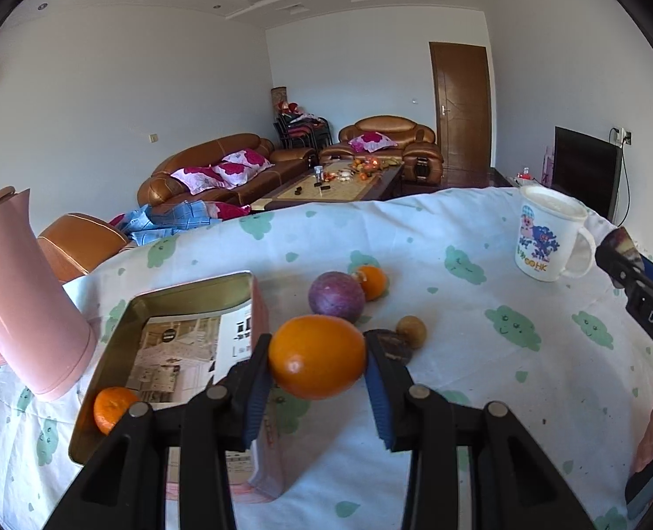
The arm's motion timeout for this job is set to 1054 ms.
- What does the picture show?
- A black gripper holds an orange fruit over a table with a white and green patterned cloth, a newspaper-lined tin, other fruit and a mug, with a living room behind.
- Tell me: the open pink tin located at (185, 298) or point (248, 188), which is nearer the camera? Answer in JSON.
- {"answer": "open pink tin located at (185, 298)"}
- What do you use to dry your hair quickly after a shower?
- A hair dryer
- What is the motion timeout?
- 1054 ms
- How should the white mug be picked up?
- By its handle, keeping it upright
- Tell me the distance from the camera to the orange located at (317, 357). (in millimeters) Answer in JSON.
- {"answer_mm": 91}
- How far from the camera would you say point (108, 289) is? (in millimeters) Answer in JSON.
- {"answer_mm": 280}
- how about the passion fruit located at (336, 297), is it farther than 500 mm from the camera
Answer in JSON.
- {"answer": false}
